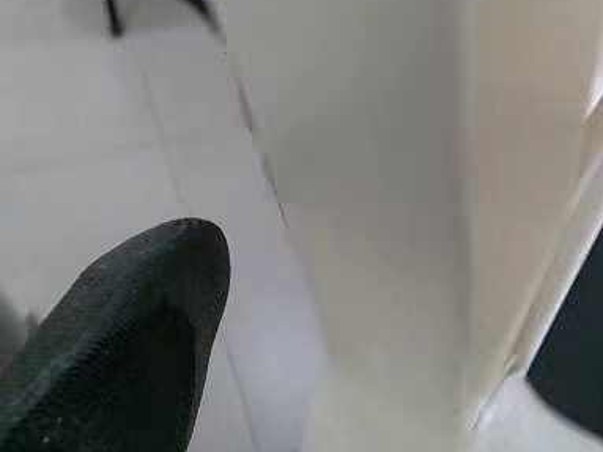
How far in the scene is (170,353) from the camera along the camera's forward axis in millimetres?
80

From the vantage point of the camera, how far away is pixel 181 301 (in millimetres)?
84

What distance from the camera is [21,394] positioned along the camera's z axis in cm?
6.5

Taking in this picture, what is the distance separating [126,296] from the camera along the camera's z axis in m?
0.075

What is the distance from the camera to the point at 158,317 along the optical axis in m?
0.077

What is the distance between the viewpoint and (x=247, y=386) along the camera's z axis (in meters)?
0.874

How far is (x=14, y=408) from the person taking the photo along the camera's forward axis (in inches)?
2.53

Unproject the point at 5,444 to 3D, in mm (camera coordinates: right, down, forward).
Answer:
(-26, 19, 62)

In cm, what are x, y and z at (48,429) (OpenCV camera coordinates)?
(-2.3, 1.9, 6.4)

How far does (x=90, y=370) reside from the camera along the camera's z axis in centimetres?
6.8

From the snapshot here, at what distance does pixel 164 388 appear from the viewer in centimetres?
7.9
